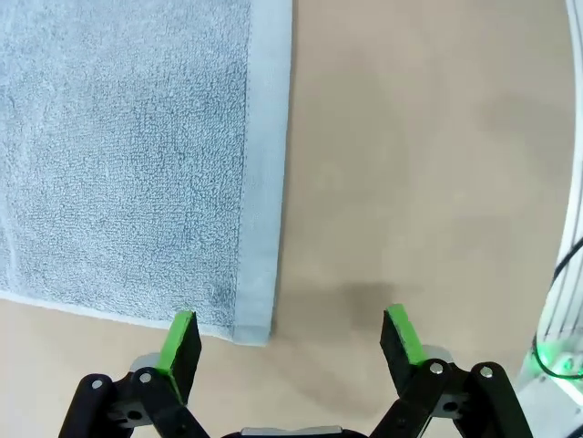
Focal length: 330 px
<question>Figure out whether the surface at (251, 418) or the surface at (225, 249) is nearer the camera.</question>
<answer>the surface at (225, 249)</answer>
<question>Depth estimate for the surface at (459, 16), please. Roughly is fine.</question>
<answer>12 cm</answer>
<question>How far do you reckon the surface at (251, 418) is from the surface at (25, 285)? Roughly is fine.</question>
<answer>17 cm</answer>
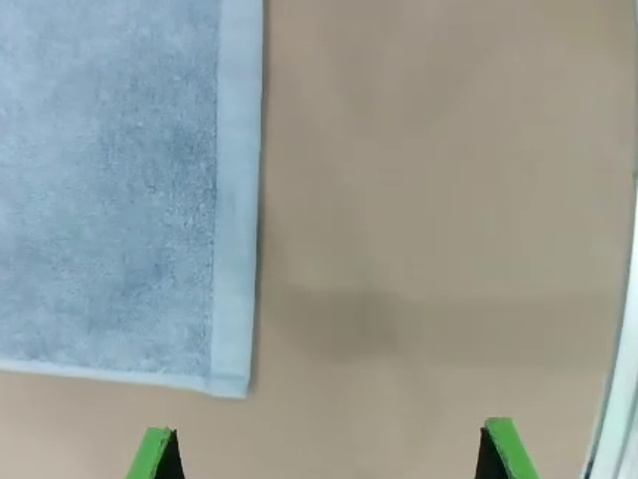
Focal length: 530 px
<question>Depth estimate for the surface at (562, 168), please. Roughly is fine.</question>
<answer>21 cm</answer>
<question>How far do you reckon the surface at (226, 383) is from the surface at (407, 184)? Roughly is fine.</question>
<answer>12 cm</answer>
